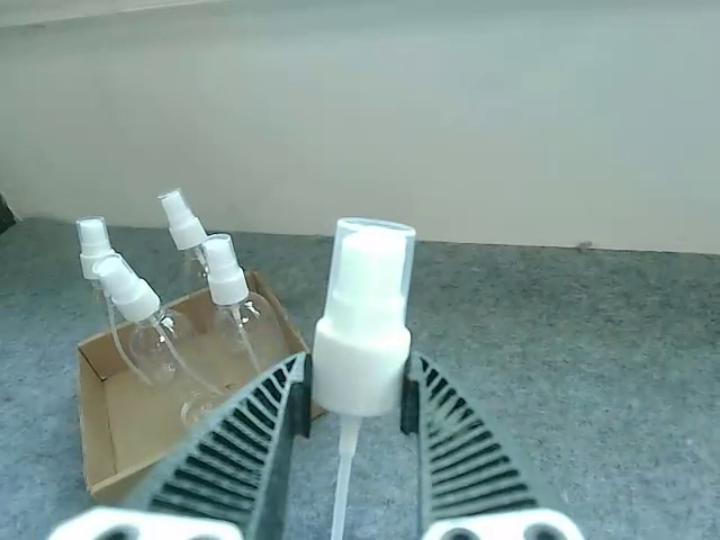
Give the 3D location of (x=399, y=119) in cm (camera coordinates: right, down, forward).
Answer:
(2.4, -13.2, 44.5)

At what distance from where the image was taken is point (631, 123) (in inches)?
15.37

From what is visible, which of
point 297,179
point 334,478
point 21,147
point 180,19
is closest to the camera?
point 334,478

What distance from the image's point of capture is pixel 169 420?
1.263ft

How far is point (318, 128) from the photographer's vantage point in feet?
1.56

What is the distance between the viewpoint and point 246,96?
47.6 centimetres

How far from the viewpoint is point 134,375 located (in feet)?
1.40

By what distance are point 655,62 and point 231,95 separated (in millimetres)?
355

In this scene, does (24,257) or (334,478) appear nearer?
(334,478)

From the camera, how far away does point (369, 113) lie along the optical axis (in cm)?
45.0

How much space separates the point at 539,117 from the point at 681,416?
240mm

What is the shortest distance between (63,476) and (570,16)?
1.587 feet

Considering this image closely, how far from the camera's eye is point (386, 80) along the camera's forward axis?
0.43 m

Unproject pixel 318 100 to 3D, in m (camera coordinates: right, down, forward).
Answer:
(-0.048, -0.153, 0.457)

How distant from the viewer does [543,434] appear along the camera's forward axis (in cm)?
32.9

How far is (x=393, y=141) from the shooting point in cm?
46.0

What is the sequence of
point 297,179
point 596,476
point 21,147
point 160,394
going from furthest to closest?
1. point 21,147
2. point 297,179
3. point 160,394
4. point 596,476

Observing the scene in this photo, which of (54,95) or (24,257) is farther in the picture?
(24,257)

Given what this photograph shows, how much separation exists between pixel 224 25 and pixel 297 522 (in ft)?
1.29

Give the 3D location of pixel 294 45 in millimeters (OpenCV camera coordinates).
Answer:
(-66, -190, 431)

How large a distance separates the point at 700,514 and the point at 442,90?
1.108ft

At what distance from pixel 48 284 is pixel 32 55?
0.24 metres
